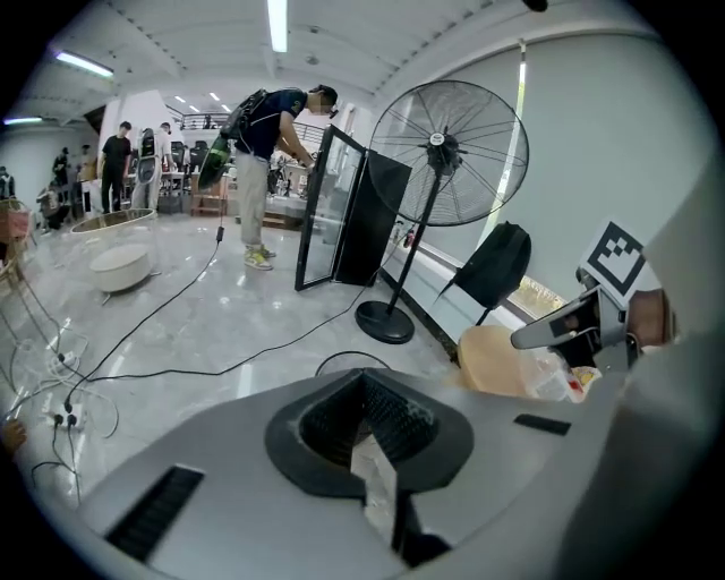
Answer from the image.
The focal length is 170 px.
i need the depth for pixel (400, 359)
(Unit: millimeters)
854mm.

Could you work out the distance between pixel (400, 359) and pixel (468, 244) (millimeters)?
931mm.

Which is farther away in this picture, pixel (468, 244) or pixel (267, 330)?
Pixel (468, 244).

If I'm looking through this camera, how far away is pixel (338, 315) (millimeters)?
1046mm.

What's the camera's distance to pixel (297, 298) (millimeters)?
1084mm.

